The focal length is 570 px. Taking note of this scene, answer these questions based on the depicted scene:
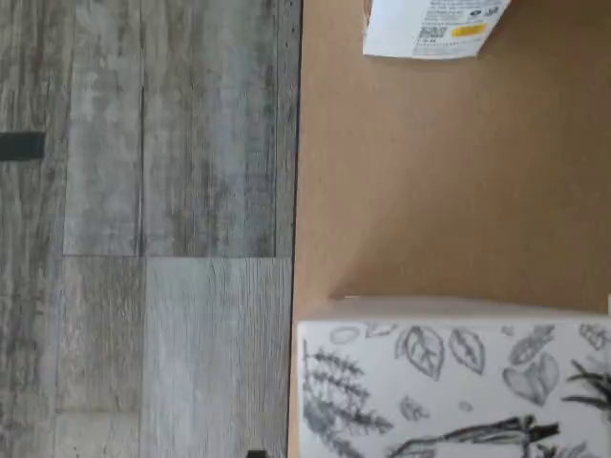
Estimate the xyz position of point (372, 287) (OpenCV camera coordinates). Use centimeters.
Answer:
(3.0, 2.4, 28.9)

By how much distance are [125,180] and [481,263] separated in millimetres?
226

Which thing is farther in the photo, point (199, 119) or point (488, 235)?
point (199, 119)

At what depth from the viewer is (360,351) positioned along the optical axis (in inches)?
4.18

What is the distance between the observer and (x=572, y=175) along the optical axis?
29.0 cm

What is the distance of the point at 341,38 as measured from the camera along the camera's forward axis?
29.9cm

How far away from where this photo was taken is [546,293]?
11.27 inches

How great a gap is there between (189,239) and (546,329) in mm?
289

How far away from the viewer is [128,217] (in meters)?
0.37

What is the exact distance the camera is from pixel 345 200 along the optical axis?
29.2 centimetres

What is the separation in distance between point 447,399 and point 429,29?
198mm

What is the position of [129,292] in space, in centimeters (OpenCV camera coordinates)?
(-11.6, 3.3, 36.4)

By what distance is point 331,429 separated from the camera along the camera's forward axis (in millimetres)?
105

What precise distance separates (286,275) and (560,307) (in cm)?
16.0

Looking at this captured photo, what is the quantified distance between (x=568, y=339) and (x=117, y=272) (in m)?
0.31

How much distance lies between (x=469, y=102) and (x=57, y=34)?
0.27 meters

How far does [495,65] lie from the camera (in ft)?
0.97

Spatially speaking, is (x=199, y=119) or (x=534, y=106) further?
(x=199, y=119)

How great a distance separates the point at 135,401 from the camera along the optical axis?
0.36 meters

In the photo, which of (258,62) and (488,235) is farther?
(258,62)

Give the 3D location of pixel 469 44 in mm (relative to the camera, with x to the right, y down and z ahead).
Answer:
(74, -93, 276)
